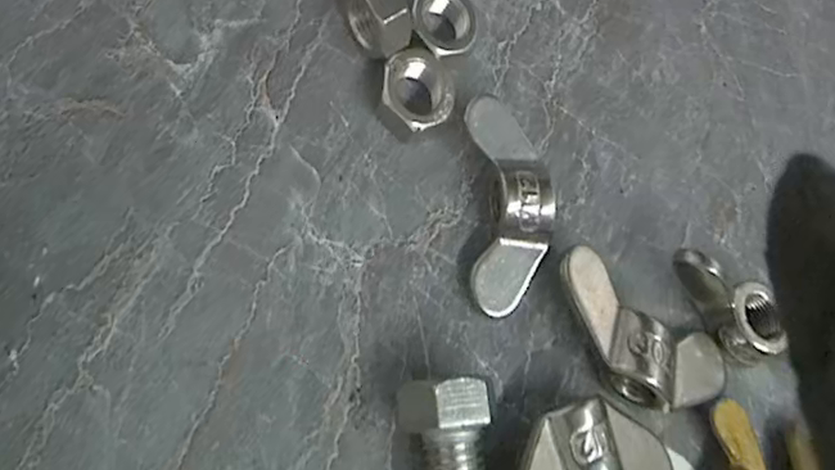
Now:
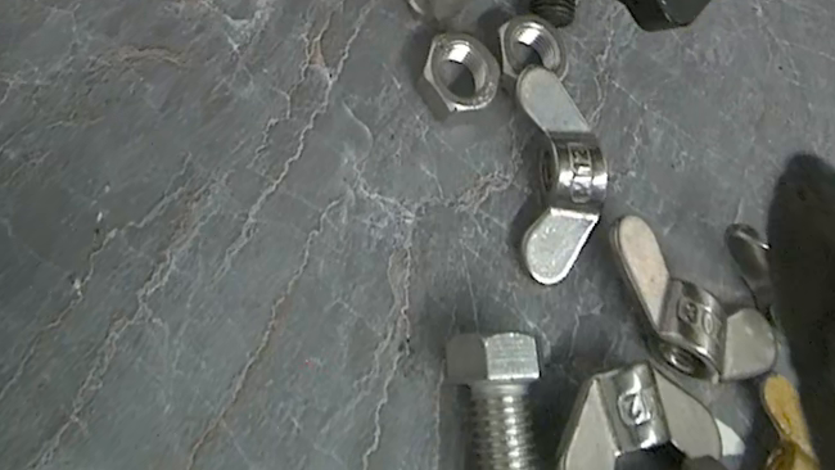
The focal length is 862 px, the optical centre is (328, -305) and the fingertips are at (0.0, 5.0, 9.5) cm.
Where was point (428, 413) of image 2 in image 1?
[380, 465]
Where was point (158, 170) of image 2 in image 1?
[98, 227]
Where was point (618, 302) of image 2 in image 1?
[569, 335]
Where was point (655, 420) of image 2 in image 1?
[608, 456]
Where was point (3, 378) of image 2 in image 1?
out of view
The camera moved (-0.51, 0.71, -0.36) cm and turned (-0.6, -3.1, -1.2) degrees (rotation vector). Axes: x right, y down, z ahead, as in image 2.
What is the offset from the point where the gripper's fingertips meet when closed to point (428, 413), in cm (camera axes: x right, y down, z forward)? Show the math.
Match in image 1: (380, 465)
Lens distortion: small
Without the rotation = (380, 465) rotated by (0.6, 3.1, 1.2) degrees = (410, 454)
Parallax in y = 454 − 413 = 41 px
Pixels from centre = 454 − (-305) = 759 px
Depth = (focal length × move down − pixels from centre × move ahead) ÷ parallax = (862 × 0.71 − 759 × (-0.36)) ÷ 41 = (612.02 − (-273.24)) ÷ 41 = 885.26 ÷ 41 = 21.6 cm
Right of the camera ≈ 2.5 cm
Down from the camera ≈ 16.9 cm
From the fingertips = (right, down, depth) − fingertips = (2.5, 16.9, 21.6) − (0.0, 5.0, 9.5) = (2.5, 11.9, 12.1) cm
Would the fingertips close on that exact spot? no
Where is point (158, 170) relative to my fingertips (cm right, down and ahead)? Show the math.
Match in image 1: (98, 227)
Lens distortion: small
Without the rotation = (98, 227) rotated by (0.6, 3.1, 1.2) degrees = (138, 203)
Parallax in y = 203 − 170 = 33 px
Pixels from centre = 203 − (-305) = 508 px
Depth = (focal length × move down − pixels from centre × move ahead) ÷ parallax = (862 × 0.71 − 508 × (-0.36)) ÷ 33 = (612.02 − (-182.88)) ÷ 33 = 794.9 ÷ 33 = 24.1 cm
Right of the camera ≈ -4.8 cm
Down from the camera ≈ 12.5 cm
From the fingertips = (right, down, depth) − fingertips = (-4.8, 12.5, 24.1) − (0.0, 5.0, 9.5) = (-4.8, 7.5, 14.6) cm
Would the fingertips close on that exact spot? no
